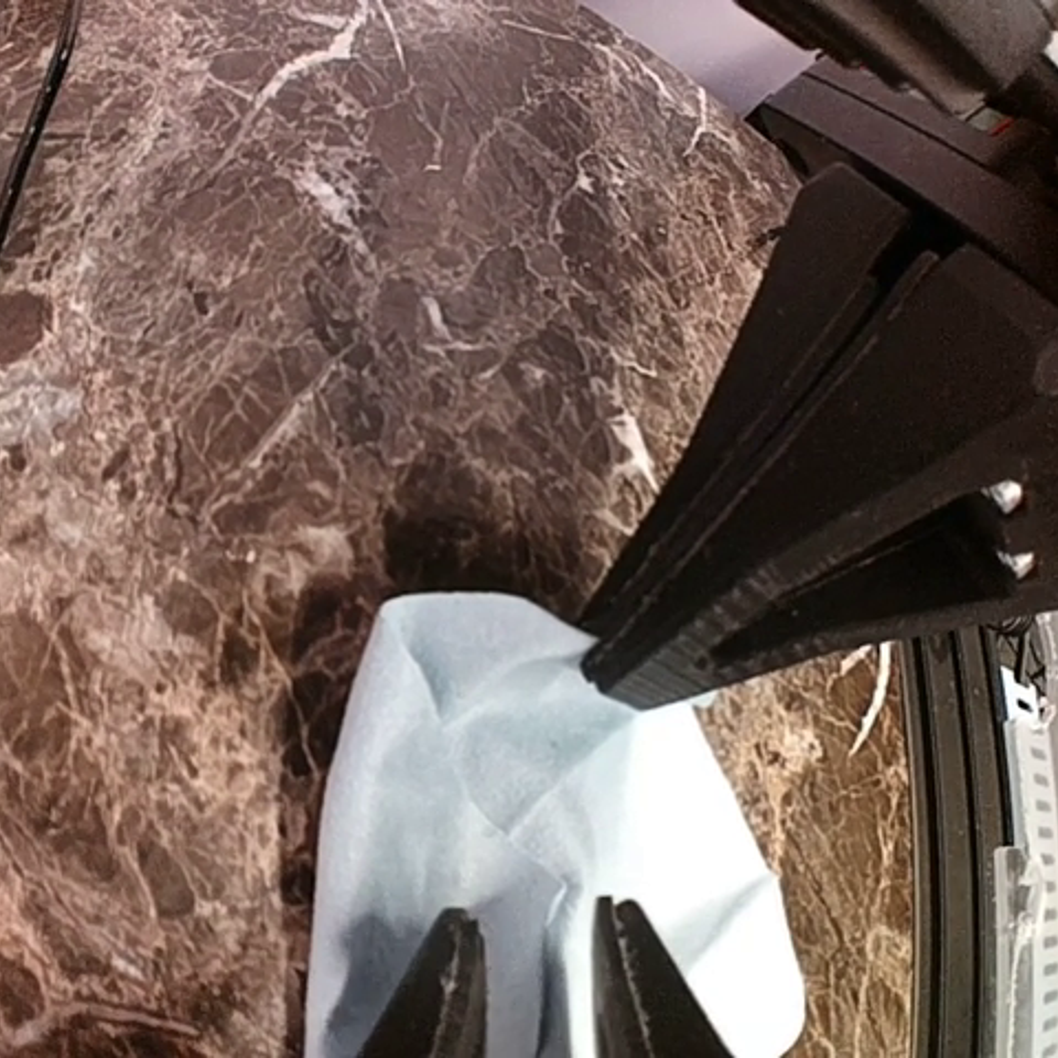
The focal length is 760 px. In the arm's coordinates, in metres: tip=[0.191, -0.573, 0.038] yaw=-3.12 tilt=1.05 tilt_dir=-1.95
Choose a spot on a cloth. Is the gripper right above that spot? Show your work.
Cloth: pixel (494, 792)
Spot straight below the gripper: (541, 932)
Offset right in the image ≈ 0.000 m
Offset up in the image ≈ 0.022 m
Image right, in the arm's axes = (cos(yaw), sin(yaw)) = (cos(-3.12), sin(-3.12)) = (-1.000, -0.022)
Image up, in the arm's axes = (-sin(yaw), cos(yaw)) = (0.022, -1.000)
Move = offset right × image right + offset up × image up = 0.000 × (-1.000, -0.022) + 0.022 × (0.022, -1.000) = (0.000, -0.022) m
Goal = tip + move = (0.191, -0.573) + (0.000, -0.022) = (0.191, -0.595) m
Length of the move = √(0.000² + (-0.022)²) = 0.022 m
Lined up (within 0.02 m)? 0.022 ≥ 0.02, so no
